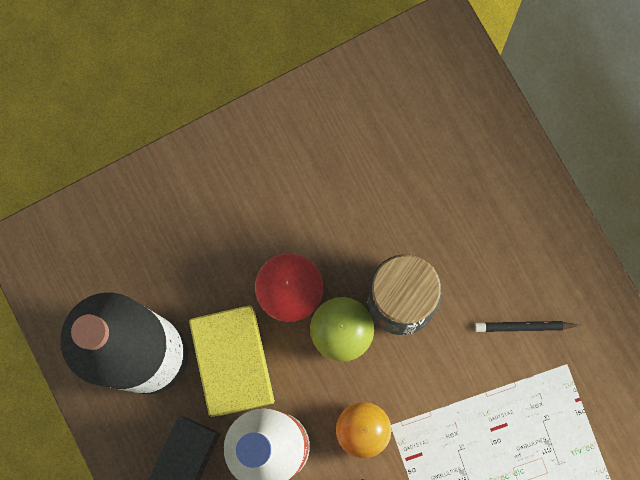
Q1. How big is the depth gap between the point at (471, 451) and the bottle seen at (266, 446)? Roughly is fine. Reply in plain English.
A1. Depth-wise, the point at (471, 451) exceeds the bottle seen at (266, 446) by 0.3 m.

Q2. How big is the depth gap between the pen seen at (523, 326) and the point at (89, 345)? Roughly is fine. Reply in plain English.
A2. Depth-wise, the pen seen at (523, 326) exceeds the point at (89, 345) by 0.3 m.

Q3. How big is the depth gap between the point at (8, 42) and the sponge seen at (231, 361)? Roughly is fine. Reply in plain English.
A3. Depth-wise, the point at (8, 42) exceeds the sponge seen at (231, 361) by 0.8 m.

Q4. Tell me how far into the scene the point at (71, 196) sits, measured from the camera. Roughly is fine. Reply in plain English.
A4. In camera coordinates, the point at (71, 196) has a depth of 1.4 m.

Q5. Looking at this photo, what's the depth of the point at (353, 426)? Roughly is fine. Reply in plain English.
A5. From where the picture was taken, the point at (353, 426) is about 1.3 m away.

